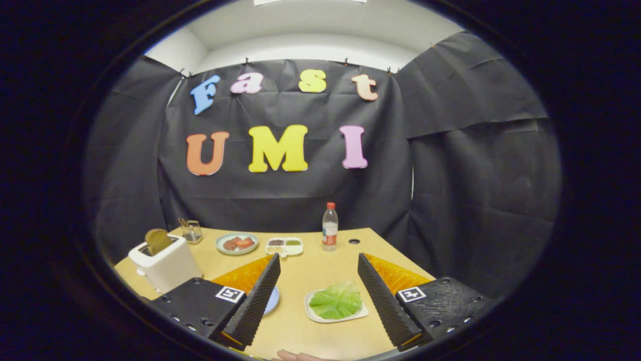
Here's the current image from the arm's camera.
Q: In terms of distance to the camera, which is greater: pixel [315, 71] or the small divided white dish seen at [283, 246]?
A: pixel [315, 71]
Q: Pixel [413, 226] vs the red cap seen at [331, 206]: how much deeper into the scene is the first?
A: about 33.7cm
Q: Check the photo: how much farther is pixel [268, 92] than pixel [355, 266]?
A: about 35.1cm
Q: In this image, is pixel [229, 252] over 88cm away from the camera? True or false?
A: false
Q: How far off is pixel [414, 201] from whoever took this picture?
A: about 95.4cm
